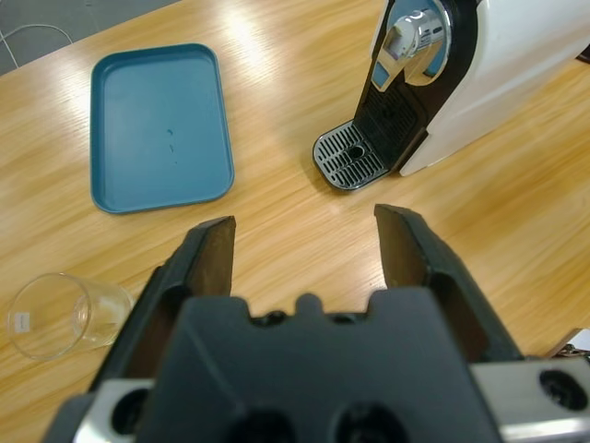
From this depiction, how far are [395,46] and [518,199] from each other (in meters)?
0.285

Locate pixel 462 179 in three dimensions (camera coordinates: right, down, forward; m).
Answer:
(0.213, -0.079, 0.361)

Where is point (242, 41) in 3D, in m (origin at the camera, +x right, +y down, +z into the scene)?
(-0.085, -0.286, 0.395)

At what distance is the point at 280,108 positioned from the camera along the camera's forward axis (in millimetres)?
373

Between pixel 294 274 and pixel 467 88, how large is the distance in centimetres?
23.5

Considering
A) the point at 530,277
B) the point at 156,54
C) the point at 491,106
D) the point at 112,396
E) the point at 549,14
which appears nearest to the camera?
the point at 112,396

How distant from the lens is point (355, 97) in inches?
15.08

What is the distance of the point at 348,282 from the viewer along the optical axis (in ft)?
1.058

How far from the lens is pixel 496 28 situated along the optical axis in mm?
162

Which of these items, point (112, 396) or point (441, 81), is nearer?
point (112, 396)

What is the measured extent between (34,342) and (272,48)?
44.5 cm

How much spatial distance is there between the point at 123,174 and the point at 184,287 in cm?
33.8

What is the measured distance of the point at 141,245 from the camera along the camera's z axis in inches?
12.64

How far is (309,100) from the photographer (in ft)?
1.240

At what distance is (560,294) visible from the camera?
33.1cm

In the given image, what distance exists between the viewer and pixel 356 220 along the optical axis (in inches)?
13.44

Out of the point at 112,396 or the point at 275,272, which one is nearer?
the point at 112,396

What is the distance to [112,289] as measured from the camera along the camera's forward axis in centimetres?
28.5

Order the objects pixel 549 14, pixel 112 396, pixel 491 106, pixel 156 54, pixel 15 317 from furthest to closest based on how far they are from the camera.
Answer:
pixel 156 54
pixel 491 106
pixel 15 317
pixel 549 14
pixel 112 396

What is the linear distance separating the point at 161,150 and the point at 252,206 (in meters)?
0.138

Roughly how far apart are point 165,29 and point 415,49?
386 millimetres

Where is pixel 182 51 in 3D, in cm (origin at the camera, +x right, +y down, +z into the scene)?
(-16.7, -26.4, 38.1)

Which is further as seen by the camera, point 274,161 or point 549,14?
point 274,161
